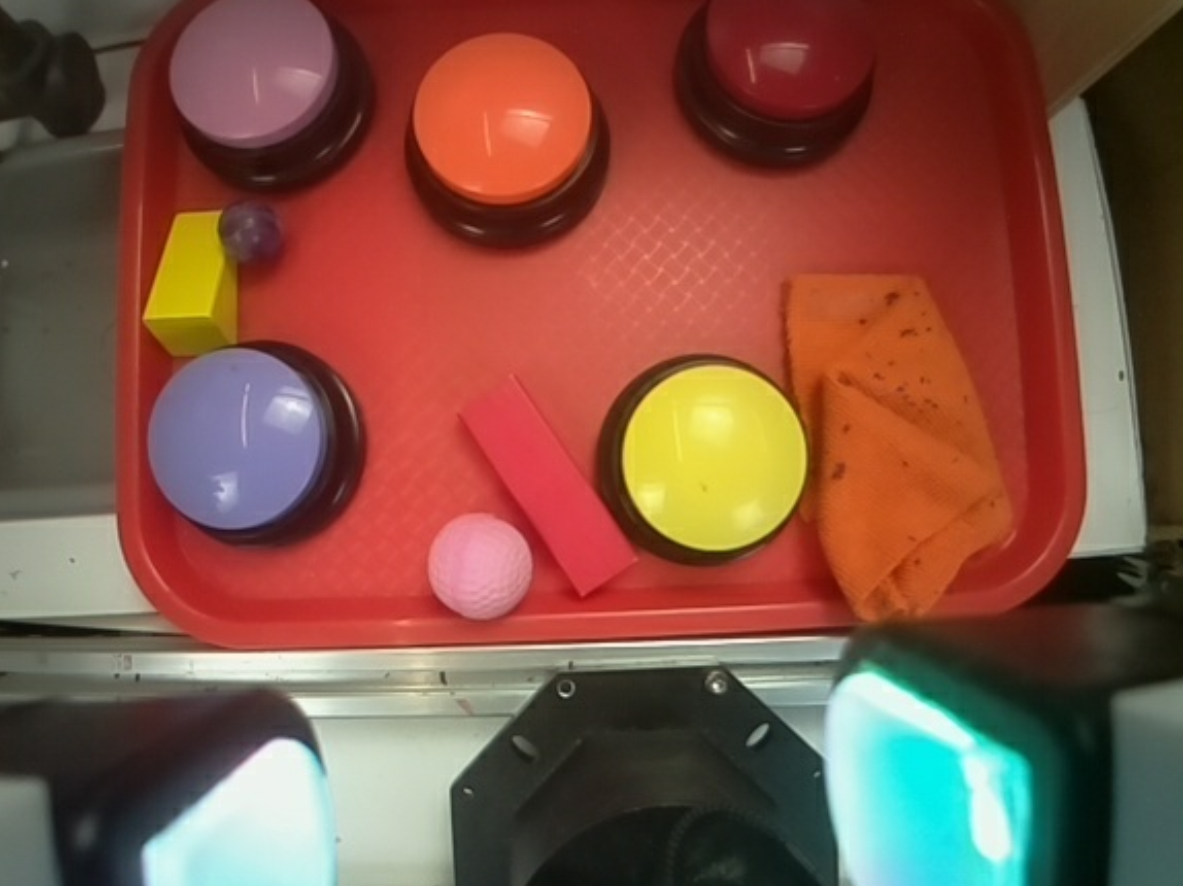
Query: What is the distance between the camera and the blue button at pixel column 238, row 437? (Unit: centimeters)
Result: That's 25.5 centimeters.
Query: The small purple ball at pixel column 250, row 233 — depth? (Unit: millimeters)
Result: 276 millimeters or so.
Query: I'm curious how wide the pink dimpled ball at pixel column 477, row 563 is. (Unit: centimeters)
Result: Something like 4.0 centimeters.
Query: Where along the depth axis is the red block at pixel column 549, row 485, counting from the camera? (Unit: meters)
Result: 0.278 meters.
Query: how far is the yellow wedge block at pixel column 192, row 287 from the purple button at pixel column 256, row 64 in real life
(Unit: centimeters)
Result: Around 9.7 centimeters.
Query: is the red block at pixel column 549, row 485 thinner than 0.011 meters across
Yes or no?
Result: No
